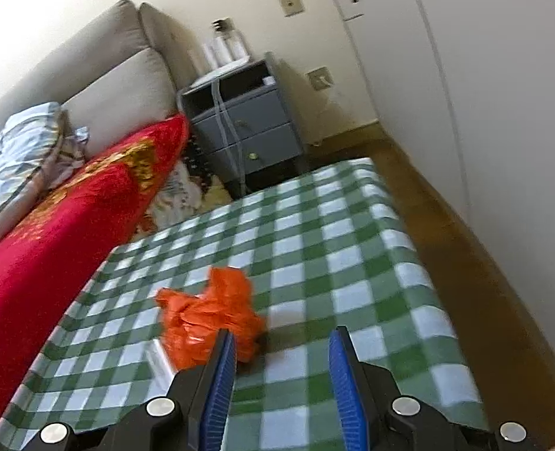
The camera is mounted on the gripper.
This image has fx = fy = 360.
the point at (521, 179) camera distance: 40 centimetres
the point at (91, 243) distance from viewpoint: 60 centimetres
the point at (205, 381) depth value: 9 centimetres
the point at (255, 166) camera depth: 124 centimetres
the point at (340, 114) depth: 149 centimetres
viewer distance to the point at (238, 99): 115 centimetres
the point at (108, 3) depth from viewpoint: 124 centimetres
